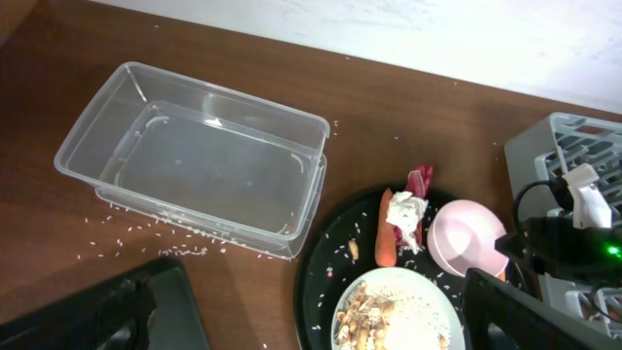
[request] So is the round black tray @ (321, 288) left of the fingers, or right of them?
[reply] Right.
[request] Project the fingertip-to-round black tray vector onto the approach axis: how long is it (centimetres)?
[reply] 26.4 centimetres.
